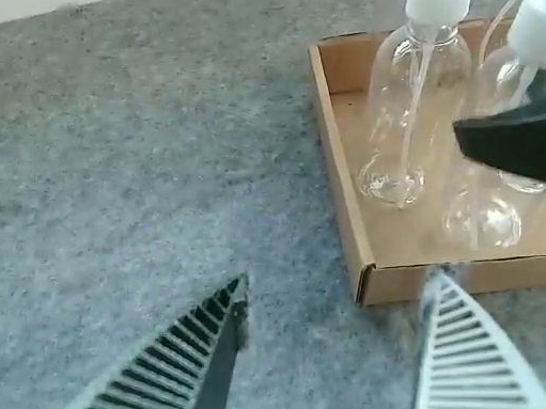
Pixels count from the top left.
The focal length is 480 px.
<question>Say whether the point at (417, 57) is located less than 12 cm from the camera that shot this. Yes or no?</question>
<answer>no</answer>
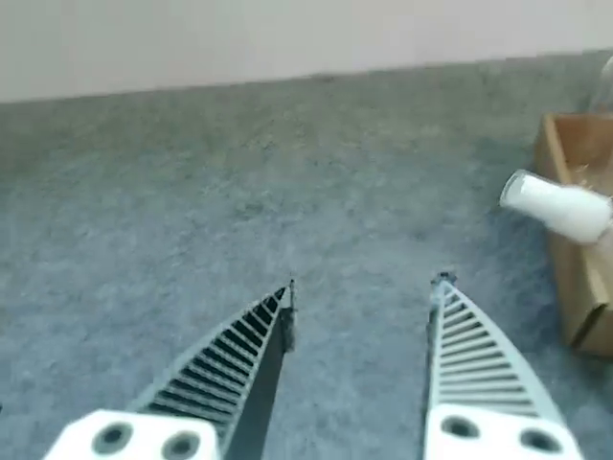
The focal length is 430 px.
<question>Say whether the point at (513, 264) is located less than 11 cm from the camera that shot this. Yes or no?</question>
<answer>no</answer>
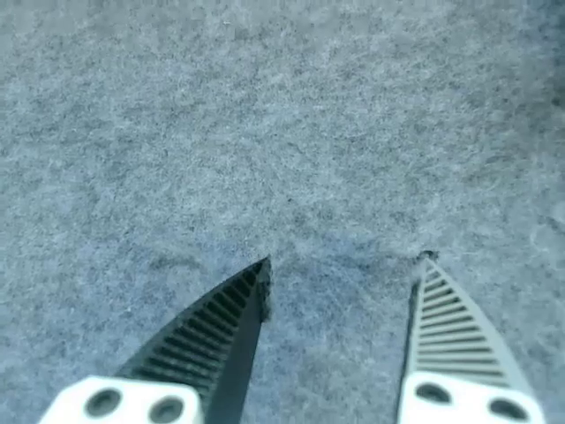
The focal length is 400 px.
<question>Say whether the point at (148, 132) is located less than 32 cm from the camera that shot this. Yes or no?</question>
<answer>yes</answer>
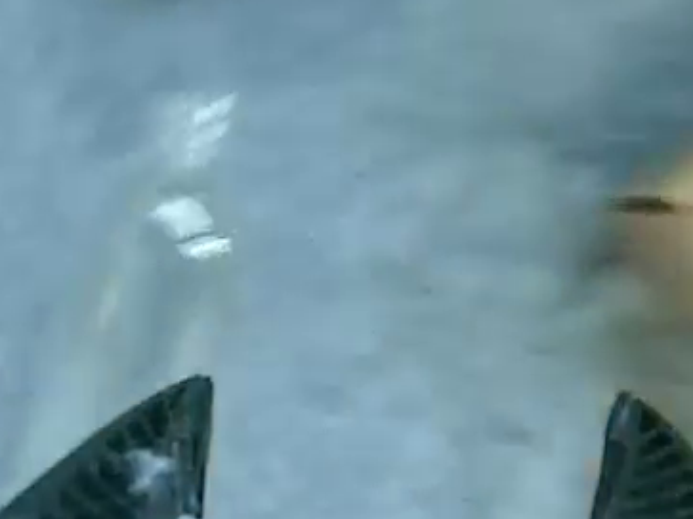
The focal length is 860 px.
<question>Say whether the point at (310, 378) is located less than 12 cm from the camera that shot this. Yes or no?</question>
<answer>no</answer>
